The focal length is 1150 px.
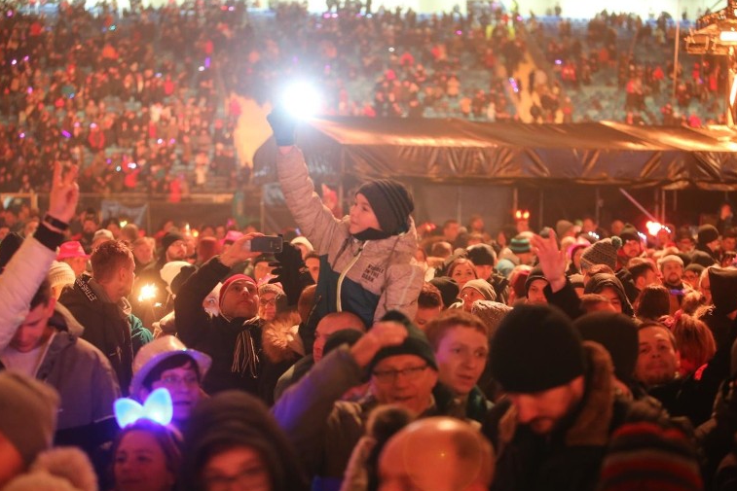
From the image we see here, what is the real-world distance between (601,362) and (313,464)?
1.08m

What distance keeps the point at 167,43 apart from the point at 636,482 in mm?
29306

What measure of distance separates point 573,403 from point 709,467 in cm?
132

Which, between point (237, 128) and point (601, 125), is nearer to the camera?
point (601, 125)

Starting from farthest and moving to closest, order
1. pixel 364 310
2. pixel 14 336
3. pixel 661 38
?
pixel 661 38, pixel 364 310, pixel 14 336

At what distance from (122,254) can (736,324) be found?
3.20m

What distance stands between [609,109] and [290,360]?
27.0 meters

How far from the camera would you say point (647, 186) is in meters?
19.2

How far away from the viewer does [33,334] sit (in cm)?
455

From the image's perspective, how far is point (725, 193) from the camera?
2222 cm

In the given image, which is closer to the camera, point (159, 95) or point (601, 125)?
point (601, 125)

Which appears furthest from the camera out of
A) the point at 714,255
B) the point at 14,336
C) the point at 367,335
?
the point at 714,255

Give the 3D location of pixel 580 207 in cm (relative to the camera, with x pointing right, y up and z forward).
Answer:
(415, 74, 2249)

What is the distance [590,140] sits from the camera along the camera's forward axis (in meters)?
19.8

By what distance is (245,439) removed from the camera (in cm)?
322

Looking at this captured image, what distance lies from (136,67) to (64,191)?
25770mm

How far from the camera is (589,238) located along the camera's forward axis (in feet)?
43.7

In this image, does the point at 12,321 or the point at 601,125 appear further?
the point at 601,125

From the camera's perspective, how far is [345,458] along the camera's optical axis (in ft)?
13.2

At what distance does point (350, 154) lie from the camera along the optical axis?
17003 millimetres

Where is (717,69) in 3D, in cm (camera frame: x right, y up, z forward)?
(956, 483, 3151)

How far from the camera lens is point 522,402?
3.47m

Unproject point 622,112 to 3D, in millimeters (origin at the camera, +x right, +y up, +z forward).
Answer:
(6971, 3659, 31523)
